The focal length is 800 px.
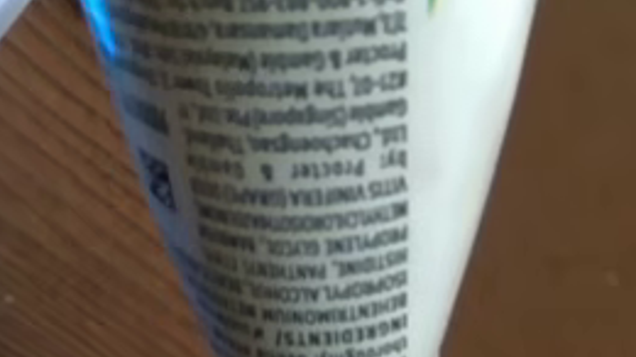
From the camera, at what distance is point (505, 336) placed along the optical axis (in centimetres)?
37.3

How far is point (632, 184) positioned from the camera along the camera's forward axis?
0.913 ft

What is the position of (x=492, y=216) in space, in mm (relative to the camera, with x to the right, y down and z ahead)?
(69, 15, 310)

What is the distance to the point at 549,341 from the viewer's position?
1.206ft

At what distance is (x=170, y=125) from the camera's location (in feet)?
0.18

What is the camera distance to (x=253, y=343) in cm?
6.2

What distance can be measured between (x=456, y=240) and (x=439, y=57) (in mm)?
15

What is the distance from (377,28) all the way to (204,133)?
0.045 ft

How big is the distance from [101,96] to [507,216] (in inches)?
6.20

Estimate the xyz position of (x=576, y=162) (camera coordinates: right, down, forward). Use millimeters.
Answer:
(91, -6, 276)

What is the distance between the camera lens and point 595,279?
32.4cm

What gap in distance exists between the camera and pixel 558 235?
0.31 m

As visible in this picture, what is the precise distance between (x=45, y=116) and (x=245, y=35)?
0.21 meters

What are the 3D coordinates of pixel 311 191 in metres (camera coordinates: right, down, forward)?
(0.000, 0.001, 0.054)

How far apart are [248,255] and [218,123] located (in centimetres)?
1.0

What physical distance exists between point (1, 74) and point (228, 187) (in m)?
0.20

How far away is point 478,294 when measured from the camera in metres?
0.35

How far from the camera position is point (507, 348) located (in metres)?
0.38
